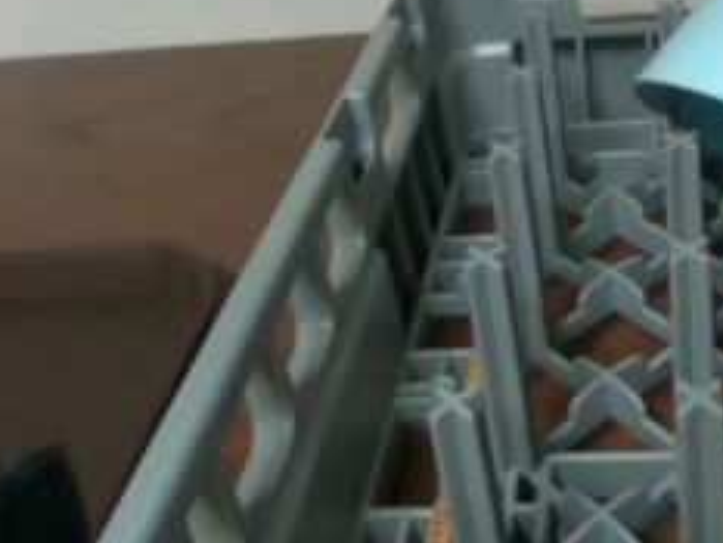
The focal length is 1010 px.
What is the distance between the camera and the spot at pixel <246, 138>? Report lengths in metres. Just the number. 0.554
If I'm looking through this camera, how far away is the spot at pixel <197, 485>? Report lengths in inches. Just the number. 8.8
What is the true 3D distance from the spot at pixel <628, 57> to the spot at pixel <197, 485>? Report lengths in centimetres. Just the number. 29.8
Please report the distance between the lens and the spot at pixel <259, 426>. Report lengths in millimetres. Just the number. 263
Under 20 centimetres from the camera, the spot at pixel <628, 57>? No
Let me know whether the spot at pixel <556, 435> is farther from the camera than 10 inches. Yes
